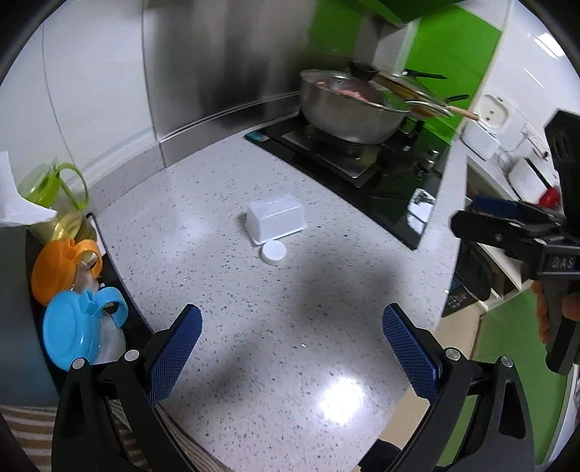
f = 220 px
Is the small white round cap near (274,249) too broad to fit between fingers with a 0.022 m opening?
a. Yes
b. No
a. Yes
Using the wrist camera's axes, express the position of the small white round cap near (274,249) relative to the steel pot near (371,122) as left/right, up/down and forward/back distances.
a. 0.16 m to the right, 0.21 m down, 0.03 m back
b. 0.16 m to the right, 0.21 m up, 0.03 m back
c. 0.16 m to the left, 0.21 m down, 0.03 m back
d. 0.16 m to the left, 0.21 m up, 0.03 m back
c. 0.16 m to the left, 0.21 m down, 0.03 m back
